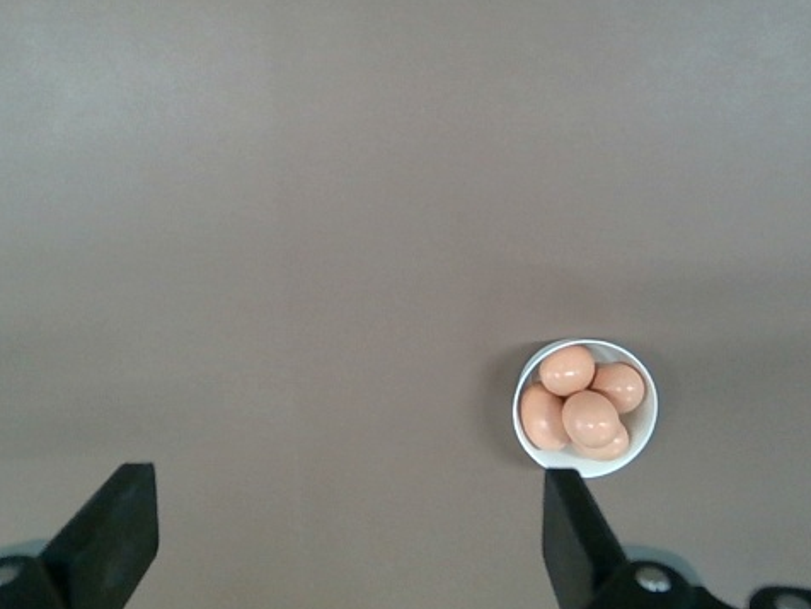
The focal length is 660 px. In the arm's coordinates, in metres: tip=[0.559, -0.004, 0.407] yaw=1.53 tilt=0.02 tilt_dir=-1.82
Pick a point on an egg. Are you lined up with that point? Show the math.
Egg: pixel (540, 408)
Where the gripper would land: (393, 258)
Error right in the image ≈ 0.121 m
Error up in the image ≈ -0.120 m
Image right, in the arm's axes = (cos(yaw), sin(yaw)) = (cos(1.53), sin(1.53)) = (0.041, 0.999)
Image up, in the arm's axes = (-sin(yaw), cos(yaw)) = (-0.999, 0.041)
Move = error right × image right + error up × image up = 0.121 × (0.041, 0.999) + (-0.120) × (-0.999, 0.041) = (0.125, 0.116) m
Goal = tip + move = (0.559, -0.004) + (0.125, 0.116) = (0.684, 0.112) m
Distance to move = √(0.125² + 0.116²) = 0.171 m
Lined up (within 0.02 m)? 0.171 ≥ 0.02, so no
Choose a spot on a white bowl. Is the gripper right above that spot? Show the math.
White bowl: pixel (639, 422)
Where the gripper would land: (393, 258)
Error right in the image ≈ 0.204 m
Error up in the image ≈ -0.133 m
Image right, in the arm's axes = (cos(yaw), sin(yaw)) = (cos(1.53), sin(1.53)) = (0.041, 0.999)
Image up, in the arm's axes = (-sin(yaw), cos(yaw)) = (-0.999, 0.041)
Move = error right × image right + error up × image up = 0.204 × (0.041, 0.999) + (-0.133) × (-0.999, 0.041) = (0.141, 0.198) m
Goal = tip + move = (0.559, -0.004) + (0.141, 0.198) = (0.700, 0.194) m
Distance to move = √(0.141² + 0.198²) = 0.243 m
Lined up (within 0.02 m)? 0.243 ≥ 0.02, so no
